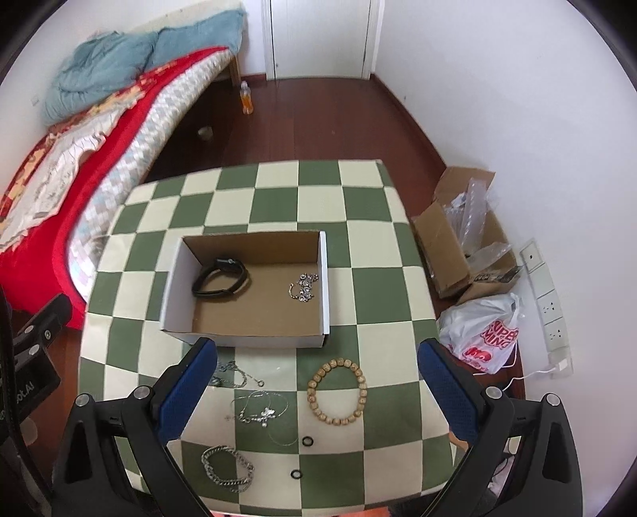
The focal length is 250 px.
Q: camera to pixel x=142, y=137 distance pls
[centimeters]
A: 52.6 centimeters
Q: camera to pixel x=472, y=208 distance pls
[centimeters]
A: 73.3 centimeters
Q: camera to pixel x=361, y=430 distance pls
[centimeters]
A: 24.2 centimeters
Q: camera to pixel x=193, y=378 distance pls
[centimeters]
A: 8.1 centimeters
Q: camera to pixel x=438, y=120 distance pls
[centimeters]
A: 100.1 centimeters
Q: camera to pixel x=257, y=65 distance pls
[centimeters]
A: 155.9 centimeters
